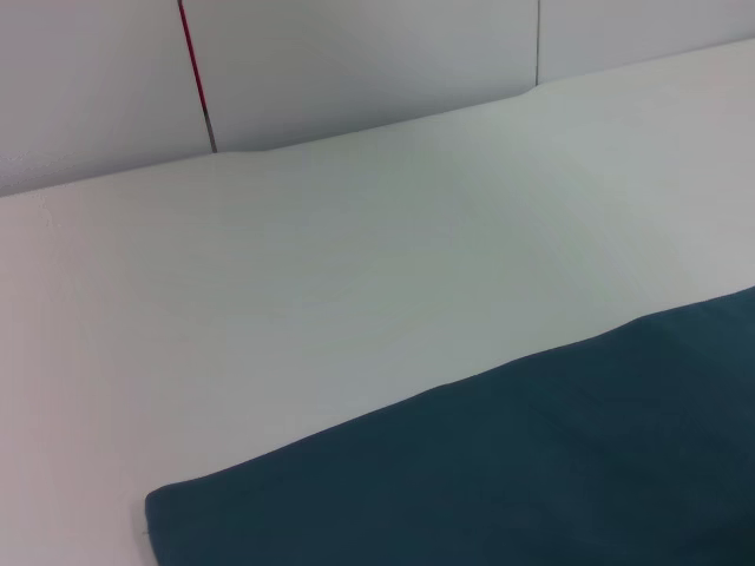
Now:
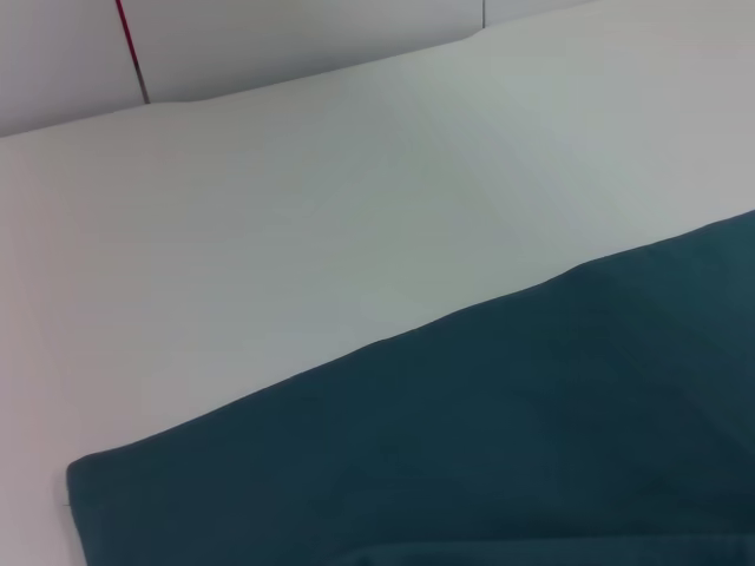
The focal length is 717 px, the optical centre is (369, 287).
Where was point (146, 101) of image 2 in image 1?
[214, 150]
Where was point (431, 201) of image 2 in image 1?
[487, 251]
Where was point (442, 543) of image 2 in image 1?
out of view
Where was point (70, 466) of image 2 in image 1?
[148, 496]
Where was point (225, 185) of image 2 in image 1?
[289, 231]
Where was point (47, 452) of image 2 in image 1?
[127, 481]
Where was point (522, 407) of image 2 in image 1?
[581, 457]
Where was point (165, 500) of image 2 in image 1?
[238, 532]
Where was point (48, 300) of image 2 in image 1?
[126, 336]
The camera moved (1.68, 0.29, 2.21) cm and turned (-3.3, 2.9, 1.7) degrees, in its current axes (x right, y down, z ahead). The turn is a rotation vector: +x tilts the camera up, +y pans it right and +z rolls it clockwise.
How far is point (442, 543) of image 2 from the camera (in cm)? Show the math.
In image 1: out of view, so can't triangulate
Depth ≈ 31.5 cm
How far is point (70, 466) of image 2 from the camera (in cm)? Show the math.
In image 1: (148, 496)
Lens distortion: small
With the camera's turn undone = (148, 496) rotated by (3.3, -2.9, -1.7) degrees = (117, 462)
Disparity in x = 117 - 70 = 47 px
Pixels from centre = 117 - 369 = -252 px
Depth = (focal length · move right - pixels from centre · move ahead) / disparity = (717 · 1.68 - (-252) · 2.21) / 47 = (1204.56 - (-556.92)) / 47 = 1761.48 / 47 = 37.5 cm
